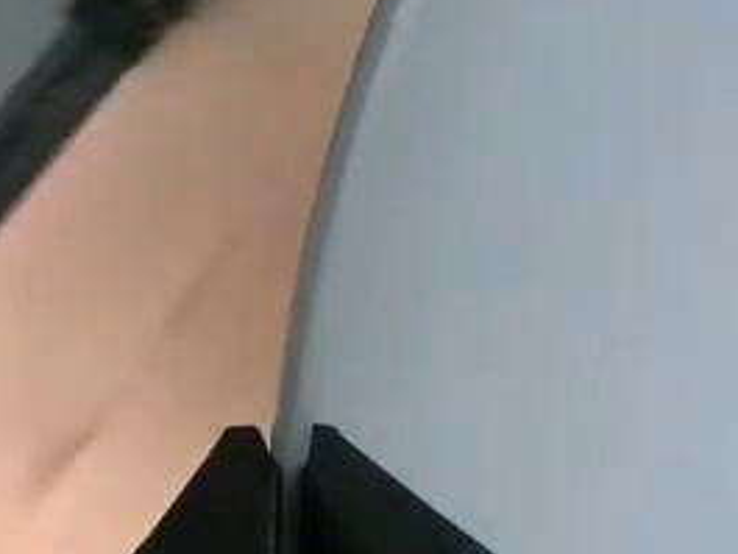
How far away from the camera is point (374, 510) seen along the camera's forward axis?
82 millimetres

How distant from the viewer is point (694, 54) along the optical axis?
0.398ft

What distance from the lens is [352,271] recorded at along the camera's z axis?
0.351 feet

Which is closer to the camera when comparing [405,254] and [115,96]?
[405,254]

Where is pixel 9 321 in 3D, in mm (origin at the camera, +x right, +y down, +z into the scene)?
(-96, 12, 230)

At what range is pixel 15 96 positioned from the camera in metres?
0.222

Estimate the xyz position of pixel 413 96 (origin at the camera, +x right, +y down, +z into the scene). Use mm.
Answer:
(4, -20, 105)

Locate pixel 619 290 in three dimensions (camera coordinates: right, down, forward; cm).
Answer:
(3.2, 0.2, 12.7)

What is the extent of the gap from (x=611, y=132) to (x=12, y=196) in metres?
0.160

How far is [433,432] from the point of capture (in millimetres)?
119

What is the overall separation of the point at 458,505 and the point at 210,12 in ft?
0.540

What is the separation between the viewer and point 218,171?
246mm

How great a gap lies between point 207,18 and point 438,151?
0.153 meters

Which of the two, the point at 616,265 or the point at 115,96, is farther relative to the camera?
the point at 115,96

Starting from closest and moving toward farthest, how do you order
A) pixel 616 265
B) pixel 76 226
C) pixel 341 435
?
pixel 341 435 < pixel 616 265 < pixel 76 226

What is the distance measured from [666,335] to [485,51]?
50mm

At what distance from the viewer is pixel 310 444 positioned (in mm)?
99

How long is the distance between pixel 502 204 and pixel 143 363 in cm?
15.4

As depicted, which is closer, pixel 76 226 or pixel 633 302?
pixel 633 302

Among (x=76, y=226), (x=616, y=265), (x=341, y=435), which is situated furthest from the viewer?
(x=76, y=226)

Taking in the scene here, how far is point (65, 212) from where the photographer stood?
0.231 metres

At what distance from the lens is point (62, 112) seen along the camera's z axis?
0.739ft

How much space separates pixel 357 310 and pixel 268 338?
149 mm
